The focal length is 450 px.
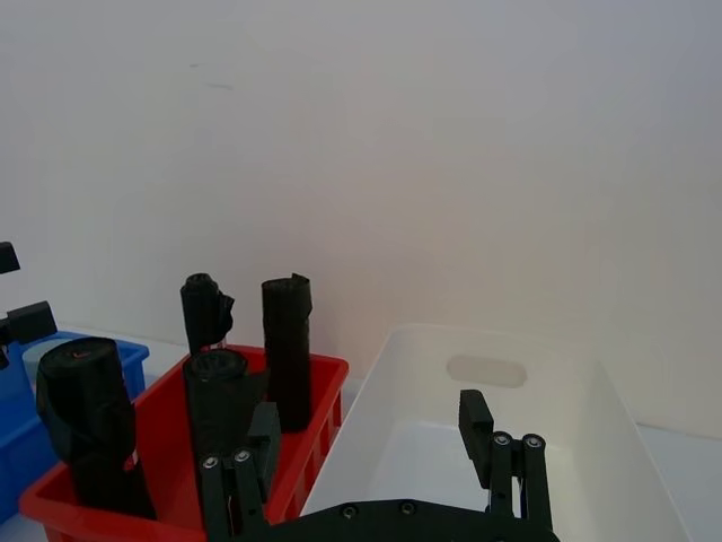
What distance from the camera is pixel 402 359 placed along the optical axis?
45.9 centimetres

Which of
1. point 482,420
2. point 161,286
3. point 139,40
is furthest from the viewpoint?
point 161,286

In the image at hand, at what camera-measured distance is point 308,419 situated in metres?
0.472

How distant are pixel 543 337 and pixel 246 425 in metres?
0.342

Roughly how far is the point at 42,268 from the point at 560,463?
0.755 metres

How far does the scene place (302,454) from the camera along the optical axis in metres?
0.346

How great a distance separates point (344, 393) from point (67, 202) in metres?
0.475

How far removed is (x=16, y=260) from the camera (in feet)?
0.937

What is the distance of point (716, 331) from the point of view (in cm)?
43.0

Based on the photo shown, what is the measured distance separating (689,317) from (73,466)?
0.545 meters

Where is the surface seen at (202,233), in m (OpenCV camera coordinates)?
(-0.203, -0.050, 0.577)

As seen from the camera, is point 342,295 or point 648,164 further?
point 342,295

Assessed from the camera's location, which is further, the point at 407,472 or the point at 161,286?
the point at 161,286

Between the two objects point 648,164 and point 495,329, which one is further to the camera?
point 495,329

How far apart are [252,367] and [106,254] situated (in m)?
0.310

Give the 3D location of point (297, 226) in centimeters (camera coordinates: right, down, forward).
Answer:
(-7.4, -5.4, 53.5)

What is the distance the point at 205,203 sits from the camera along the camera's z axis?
22.15 inches

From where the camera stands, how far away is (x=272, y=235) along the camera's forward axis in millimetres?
548

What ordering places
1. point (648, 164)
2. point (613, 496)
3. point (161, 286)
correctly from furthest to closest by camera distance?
1. point (161, 286)
2. point (648, 164)
3. point (613, 496)

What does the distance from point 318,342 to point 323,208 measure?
0.177m

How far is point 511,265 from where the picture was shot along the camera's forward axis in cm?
47.3

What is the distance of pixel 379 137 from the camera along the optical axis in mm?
473

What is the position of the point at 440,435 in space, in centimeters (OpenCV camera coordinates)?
(8.6, 17.2, 46.5)
